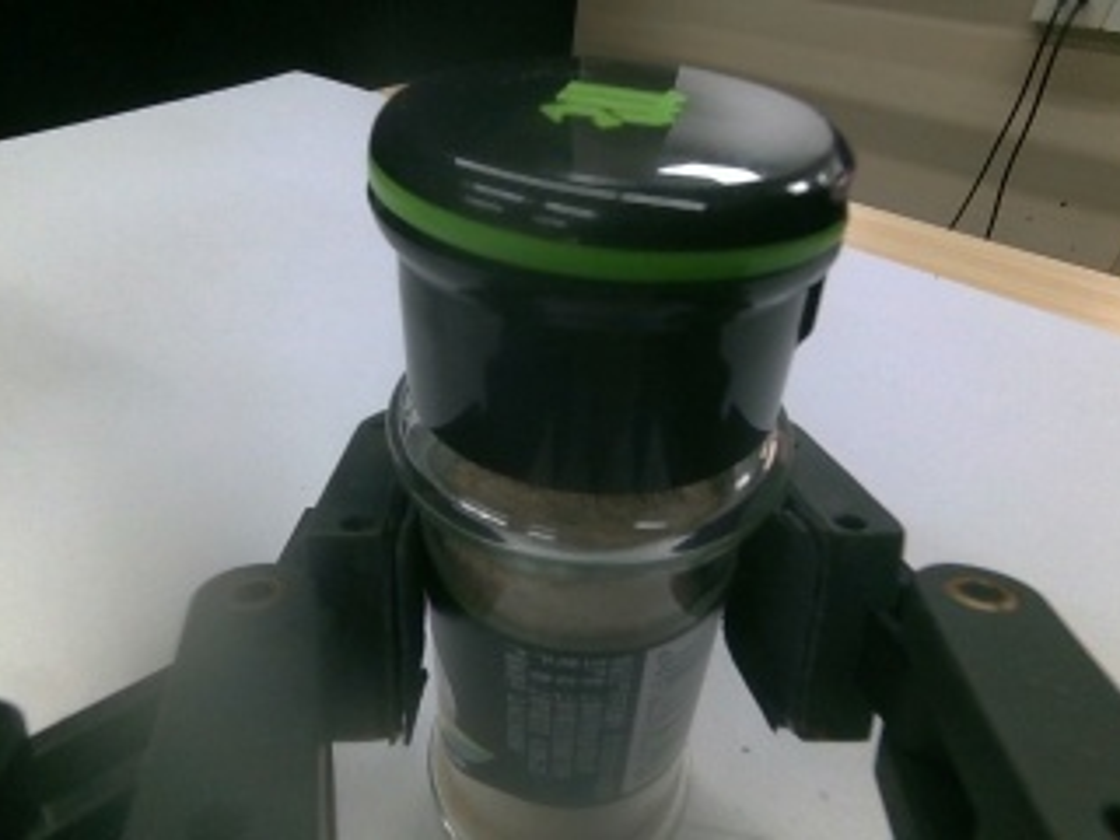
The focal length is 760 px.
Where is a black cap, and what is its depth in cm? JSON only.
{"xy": [607, 197], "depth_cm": 4.6}
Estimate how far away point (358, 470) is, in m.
0.081
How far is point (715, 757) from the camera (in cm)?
13.2
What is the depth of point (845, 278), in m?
0.272
